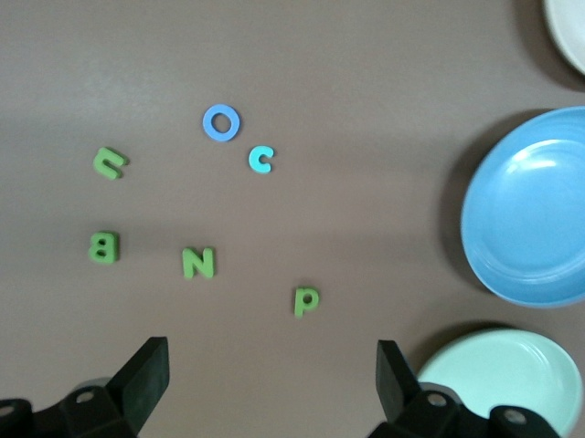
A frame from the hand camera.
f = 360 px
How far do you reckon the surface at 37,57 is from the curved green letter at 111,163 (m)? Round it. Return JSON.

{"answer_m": 0.11}

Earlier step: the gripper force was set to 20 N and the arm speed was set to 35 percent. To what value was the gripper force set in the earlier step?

20 N

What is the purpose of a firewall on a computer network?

A firewall monitors network traffic and blocks connections that its rules do not permit.

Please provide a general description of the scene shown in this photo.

Several small coloured letters are scattered across a plain greyish-brown surface. Round dishes are visible along the right side, some of them cut off by the edge of the photo. Two dark gripper fingers extend into view from the bottom.

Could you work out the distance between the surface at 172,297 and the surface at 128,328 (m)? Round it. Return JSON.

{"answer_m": 0.06}

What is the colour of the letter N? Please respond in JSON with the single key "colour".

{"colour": "green"}

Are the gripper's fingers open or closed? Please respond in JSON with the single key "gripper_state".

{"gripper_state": "open"}

